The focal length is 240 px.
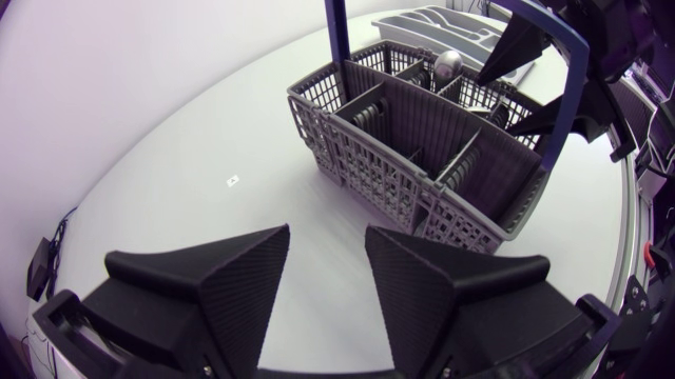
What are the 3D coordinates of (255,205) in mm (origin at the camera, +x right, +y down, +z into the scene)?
(-89, 42, 287)

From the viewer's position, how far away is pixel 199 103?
1.670 feet

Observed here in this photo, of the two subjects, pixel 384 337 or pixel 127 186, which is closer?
pixel 384 337

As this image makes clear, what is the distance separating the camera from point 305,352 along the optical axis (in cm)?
17.2

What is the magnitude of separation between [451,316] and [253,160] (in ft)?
1.094

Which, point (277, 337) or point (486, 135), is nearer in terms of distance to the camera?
point (486, 135)

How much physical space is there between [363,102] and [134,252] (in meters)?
0.395

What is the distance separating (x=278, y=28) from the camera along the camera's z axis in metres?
0.597

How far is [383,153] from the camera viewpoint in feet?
0.537

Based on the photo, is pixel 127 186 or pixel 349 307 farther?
pixel 127 186

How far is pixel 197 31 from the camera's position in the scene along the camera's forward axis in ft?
1.498

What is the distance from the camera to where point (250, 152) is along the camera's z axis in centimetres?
35.2

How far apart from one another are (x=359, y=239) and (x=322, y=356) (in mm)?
123

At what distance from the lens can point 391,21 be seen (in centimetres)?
50.5

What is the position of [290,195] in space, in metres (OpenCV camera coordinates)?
(-0.045, 0.028, 0.286)

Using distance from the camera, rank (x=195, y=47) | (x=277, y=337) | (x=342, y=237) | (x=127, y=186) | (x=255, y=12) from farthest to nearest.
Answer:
(x=255, y=12)
(x=195, y=47)
(x=127, y=186)
(x=342, y=237)
(x=277, y=337)

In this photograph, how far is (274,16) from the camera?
1.851 ft

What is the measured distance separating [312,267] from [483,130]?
0.202 meters

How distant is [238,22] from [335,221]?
575mm

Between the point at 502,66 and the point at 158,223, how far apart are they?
0.462 meters

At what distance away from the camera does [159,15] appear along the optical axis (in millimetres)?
365

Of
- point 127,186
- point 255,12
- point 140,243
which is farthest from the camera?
point 255,12

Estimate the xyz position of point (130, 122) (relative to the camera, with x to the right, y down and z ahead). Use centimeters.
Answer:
(-51.0, -12.8, 45.3)
